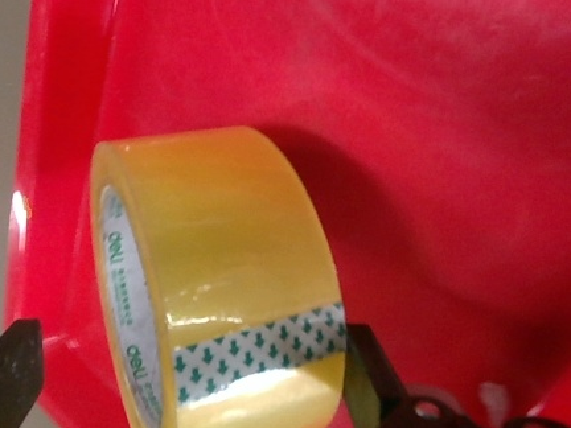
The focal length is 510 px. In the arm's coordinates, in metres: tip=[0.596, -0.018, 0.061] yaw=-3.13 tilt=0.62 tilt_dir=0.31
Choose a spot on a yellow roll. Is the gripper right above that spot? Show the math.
Yellow roll: pixel (222, 299)
Going straight down, the gripper lands at: (284, 258)
Gap right in the image ≈ 0.023 m, ignoring height (the point only appears left of the landing spot because of the viewpoint)
Gap up in the image ≈ 0.032 m, ignoring height (the point only appears below the landing spot because of the viewpoint)
Image right, in the arm's axes = (cos(yaw), sin(yaw)) = (cos(-3.13), sin(-3.13)) = (-1.000, -0.012)
Image up, in the arm's axes = (-sin(yaw), cos(yaw)) = (0.012, -1.000)
Move = gap right × image right + gap up × image up = 0.023 × (-1.000, -0.012) + 0.032 × (0.012, -1.000) = (-0.023, -0.032) m
Target = tip + move = (0.596, -0.018) + (-0.023, -0.032) = (0.573, -0.050) m
Length of the move = √((-0.023)² + (-0.032)²) = 0.039 m
Lined up (within 0.02 m)? 0.039 ≥ 0.02, so no
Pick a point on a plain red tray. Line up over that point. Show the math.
Plain red tray: pixel (417, 4)
Going straight down, the gripper lands at: (284, 258)
Gap right in the image ≈ 0.044 m
Gap up in the image ≈ 0.100 m
Image right, in the arm's axes = (cos(yaw), sin(yaw)) = (cos(-3.13), sin(-3.13)) = (-1.000, -0.012)
Image up, in the arm's axes = (-sin(yaw), cos(yaw)) = (0.012, -1.000)
Move = gap right × image right + gap up × image up = 0.044 × (-1.000, -0.012) + 0.100 × (0.012, -1.000) = (-0.043, -0.101) m
Target = tip + move = (0.596, -0.018) + (-0.043, -0.101) = (0.553, -0.119) m
Length of the move = √((-0.043)² + (-0.101)²) = 0.110 m
Lined up before the move (within 0.02 m)? 0.110 ≥ 0.02, so no
